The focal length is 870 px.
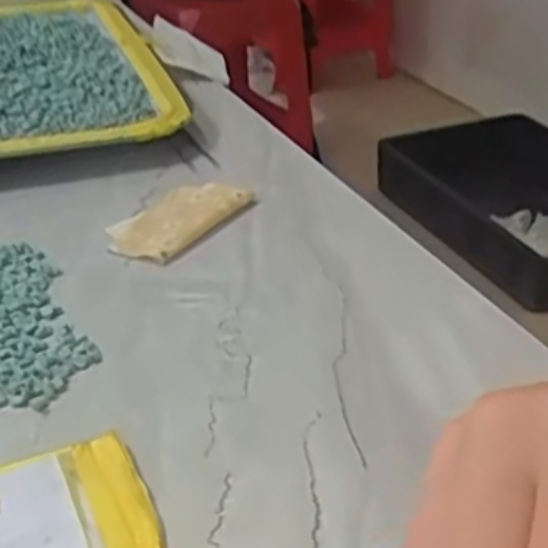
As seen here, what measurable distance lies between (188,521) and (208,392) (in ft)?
0.193

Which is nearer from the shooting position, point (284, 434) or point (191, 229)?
point (284, 434)

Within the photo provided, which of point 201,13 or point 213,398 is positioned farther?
point 201,13

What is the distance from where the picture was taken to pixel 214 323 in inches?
13.31

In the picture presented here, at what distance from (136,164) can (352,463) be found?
236 mm

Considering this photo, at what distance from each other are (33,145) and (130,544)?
0.261 metres

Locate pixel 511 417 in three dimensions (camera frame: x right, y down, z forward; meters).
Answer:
(0.043, 0.026, 0.160)

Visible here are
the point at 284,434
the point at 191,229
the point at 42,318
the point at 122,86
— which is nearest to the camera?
the point at 284,434

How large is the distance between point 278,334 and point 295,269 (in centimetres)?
4.7

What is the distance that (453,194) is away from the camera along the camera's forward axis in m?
2.119

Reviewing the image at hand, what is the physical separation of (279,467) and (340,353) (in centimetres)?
6.6

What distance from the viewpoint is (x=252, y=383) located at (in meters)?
0.309

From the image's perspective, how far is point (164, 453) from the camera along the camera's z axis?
277 millimetres

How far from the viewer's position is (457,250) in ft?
6.281

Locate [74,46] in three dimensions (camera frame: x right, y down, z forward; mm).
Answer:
(-140, -158, 611)

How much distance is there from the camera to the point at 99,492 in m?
0.256

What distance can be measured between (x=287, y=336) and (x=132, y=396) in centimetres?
6.7

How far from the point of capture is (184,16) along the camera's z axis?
223.5 cm

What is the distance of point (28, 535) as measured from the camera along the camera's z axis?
0.241 m

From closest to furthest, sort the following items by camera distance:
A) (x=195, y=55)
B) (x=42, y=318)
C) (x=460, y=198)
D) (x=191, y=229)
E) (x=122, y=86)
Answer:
(x=42, y=318) < (x=191, y=229) < (x=122, y=86) < (x=195, y=55) < (x=460, y=198)

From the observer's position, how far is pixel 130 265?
376 millimetres

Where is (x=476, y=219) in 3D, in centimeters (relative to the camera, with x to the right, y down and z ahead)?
(46.0, -12.4, 202.3)

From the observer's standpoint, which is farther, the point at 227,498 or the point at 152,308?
the point at 152,308
